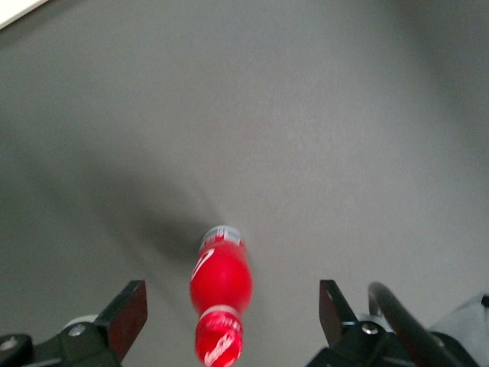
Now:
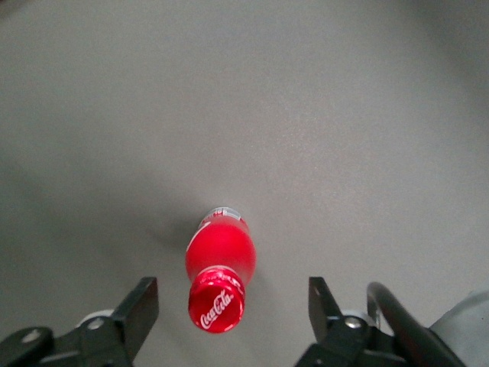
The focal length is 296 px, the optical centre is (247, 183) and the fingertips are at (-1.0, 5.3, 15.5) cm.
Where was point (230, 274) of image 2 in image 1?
[231, 319]
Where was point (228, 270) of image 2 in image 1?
[230, 314]
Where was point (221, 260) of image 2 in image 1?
[223, 299]
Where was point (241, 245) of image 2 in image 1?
[240, 280]
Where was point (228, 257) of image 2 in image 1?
[228, 295]
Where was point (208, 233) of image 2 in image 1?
[211, 266]
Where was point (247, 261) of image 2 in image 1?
[246, 293]
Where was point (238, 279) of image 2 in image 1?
[237, 320]
